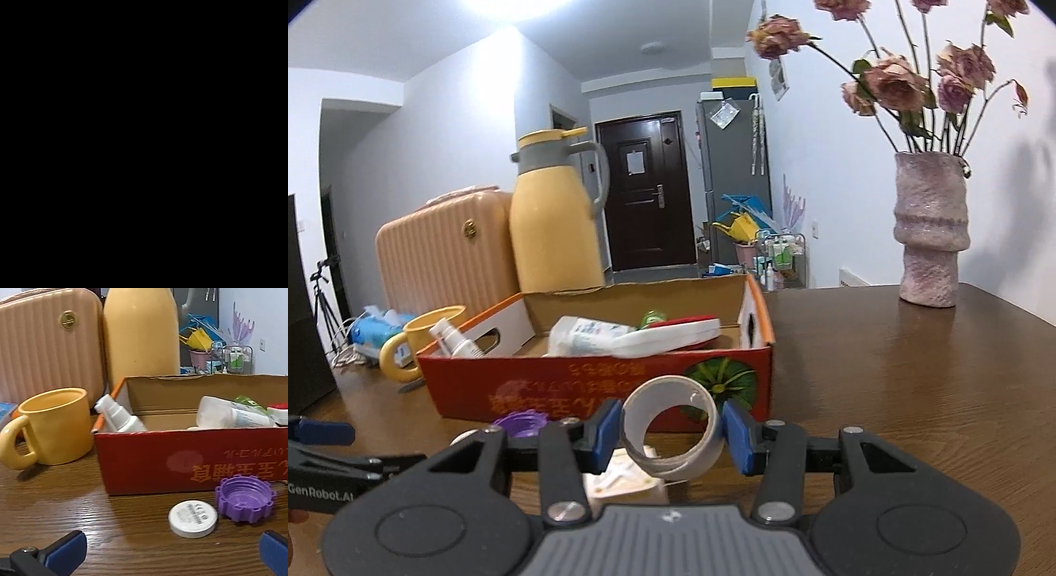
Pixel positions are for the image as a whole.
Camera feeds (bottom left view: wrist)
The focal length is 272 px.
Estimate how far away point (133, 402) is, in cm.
44.1
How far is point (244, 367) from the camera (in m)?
1.921
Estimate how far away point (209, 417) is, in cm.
32.7
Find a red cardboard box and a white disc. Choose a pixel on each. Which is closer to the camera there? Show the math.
Red cardboard box: pixel (240, 464), depth ≈ 25.2 cm
White disc: pixel (193, 519), depth ≈ 22.4 cm
Compare the depths: 22.4 < 25.2
Answer: white disc
